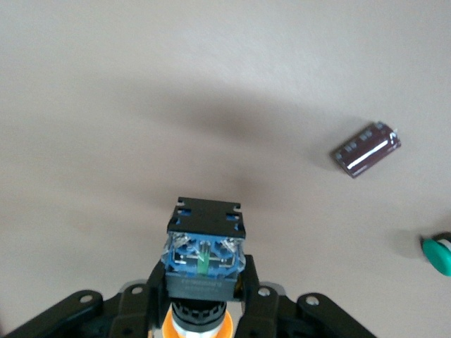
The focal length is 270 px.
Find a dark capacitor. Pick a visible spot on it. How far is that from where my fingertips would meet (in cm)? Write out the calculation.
Where the fingertips would meet: at (209, 269), depth ≈ 16.4 cm
Dark capacitor: at (367, 149), depth ≈ 24.5 cm
Forward = object depth - fingertip depth = 24.5 - 16.4 = 8.1 cm
Right of the fingertips ≈ 13.8 cm
Down from the fingertips ≈ -7.8 cm
Straight-line distance = √(forward² + right² + down²) = √(8.1² + 13.8² + (-7.8)²) = 17.8 cm
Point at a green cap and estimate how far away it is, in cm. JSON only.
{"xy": [440, 254], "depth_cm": 27.2}
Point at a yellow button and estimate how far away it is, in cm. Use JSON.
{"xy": [228, 327], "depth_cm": 15.6}
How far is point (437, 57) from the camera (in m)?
0.240
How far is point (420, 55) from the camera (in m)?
0.241
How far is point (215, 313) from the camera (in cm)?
13.9
